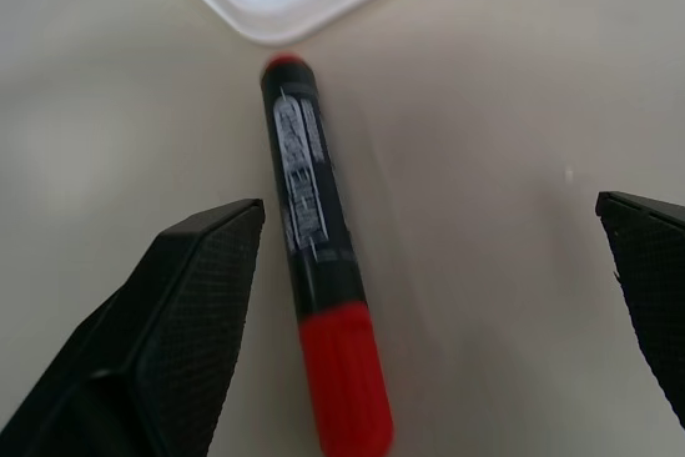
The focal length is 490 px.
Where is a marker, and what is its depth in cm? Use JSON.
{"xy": [337, 334], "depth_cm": 11.3}
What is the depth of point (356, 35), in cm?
19.0
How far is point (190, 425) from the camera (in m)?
0.066
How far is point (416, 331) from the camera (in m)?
0.128
